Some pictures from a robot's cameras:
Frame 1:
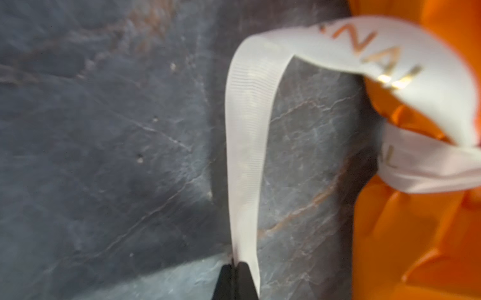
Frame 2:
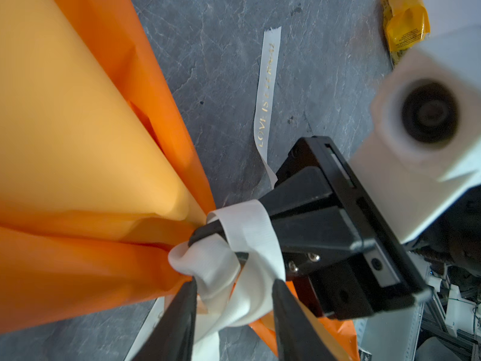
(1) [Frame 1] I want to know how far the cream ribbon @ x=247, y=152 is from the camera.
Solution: around 95 millimeters
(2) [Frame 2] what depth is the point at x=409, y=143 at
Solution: around 72 millimeters
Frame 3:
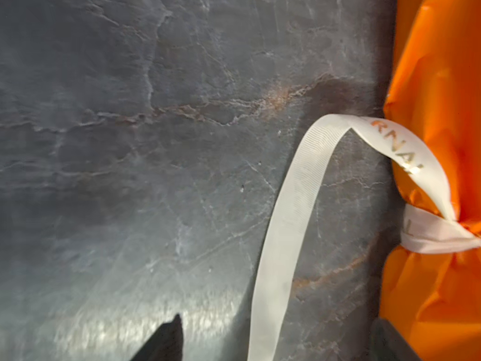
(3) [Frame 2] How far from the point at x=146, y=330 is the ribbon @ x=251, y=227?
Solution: around 143 millimeters
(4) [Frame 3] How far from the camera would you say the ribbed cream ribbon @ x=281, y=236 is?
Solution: around 172 millimeters
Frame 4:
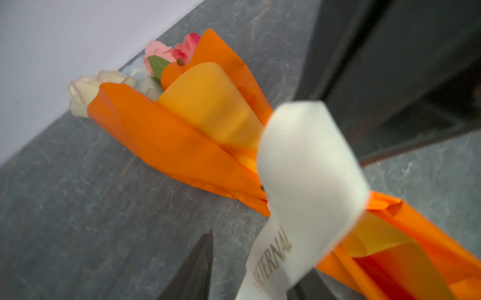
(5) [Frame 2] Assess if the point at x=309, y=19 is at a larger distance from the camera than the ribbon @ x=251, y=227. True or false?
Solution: true
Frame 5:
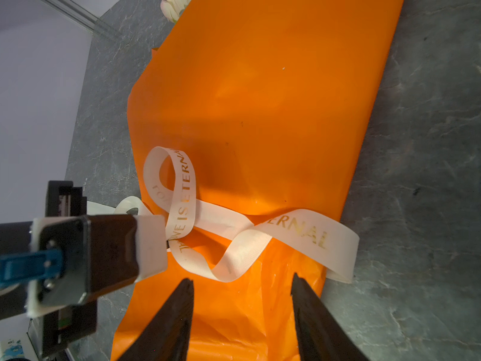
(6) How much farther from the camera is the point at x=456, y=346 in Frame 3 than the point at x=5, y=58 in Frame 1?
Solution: 93 millimeters
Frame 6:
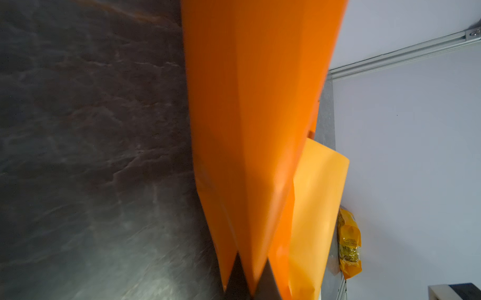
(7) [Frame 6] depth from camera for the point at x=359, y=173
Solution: around 659 millimeters
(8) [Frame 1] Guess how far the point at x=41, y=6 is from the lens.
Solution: around 58 millimeters
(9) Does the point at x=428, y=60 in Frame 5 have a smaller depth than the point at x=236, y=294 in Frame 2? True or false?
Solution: false
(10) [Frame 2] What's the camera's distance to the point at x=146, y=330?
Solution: around 164 millimeters
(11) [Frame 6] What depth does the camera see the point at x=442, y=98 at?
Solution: around 519 millimeters
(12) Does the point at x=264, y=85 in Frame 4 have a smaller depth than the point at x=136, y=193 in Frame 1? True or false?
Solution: false
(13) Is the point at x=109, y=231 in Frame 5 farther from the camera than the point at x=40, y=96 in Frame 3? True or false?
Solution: false
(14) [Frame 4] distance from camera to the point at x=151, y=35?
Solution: around 381 millimeters
